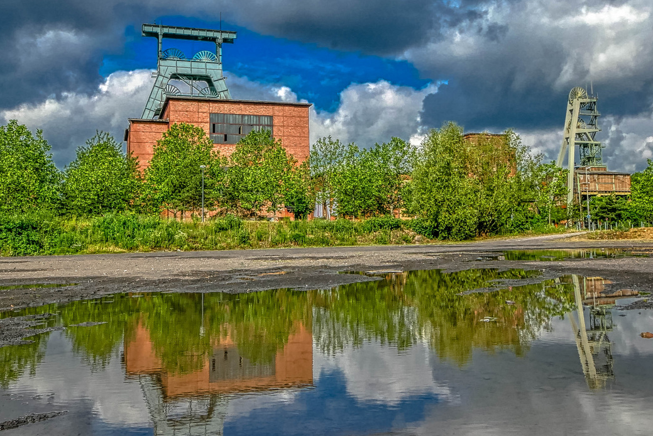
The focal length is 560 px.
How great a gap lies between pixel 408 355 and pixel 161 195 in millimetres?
51710

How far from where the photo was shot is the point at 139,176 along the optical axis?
60.6 metres

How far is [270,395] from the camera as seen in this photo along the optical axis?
14.6 feet

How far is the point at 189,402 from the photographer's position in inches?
171

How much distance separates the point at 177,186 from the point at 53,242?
2481cm

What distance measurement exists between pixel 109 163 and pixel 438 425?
56391 mm

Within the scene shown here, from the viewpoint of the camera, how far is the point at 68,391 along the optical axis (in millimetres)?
4743

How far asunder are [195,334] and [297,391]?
2719mm

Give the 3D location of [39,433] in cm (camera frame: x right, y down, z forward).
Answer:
(-186, 139, 386)

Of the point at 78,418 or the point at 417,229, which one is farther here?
the point at 417,229

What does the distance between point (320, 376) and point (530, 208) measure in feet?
200

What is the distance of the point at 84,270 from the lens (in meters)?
17.8

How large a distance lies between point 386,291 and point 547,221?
2226 inches

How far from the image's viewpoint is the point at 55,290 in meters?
12.3

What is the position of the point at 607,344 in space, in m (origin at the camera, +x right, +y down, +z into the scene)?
(2.81, 1.26, 5.60)

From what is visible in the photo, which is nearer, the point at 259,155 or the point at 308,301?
the point at 308,301

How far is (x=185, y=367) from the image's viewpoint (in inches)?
211

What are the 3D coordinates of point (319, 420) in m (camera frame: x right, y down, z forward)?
(-0.04, 1.33, 3.83)

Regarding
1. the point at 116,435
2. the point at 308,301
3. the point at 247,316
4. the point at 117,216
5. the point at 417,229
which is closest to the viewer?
the point at 116,435

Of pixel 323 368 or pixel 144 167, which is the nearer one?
pixel 323 368

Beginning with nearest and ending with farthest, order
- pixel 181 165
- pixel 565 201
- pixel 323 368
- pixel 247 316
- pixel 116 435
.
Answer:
pixel 116 435 < pixel 323 368 < pixel 247 316 < pixel 181 165 < pixel 565 201

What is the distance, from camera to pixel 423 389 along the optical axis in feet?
14.5

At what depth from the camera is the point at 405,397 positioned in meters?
4.24
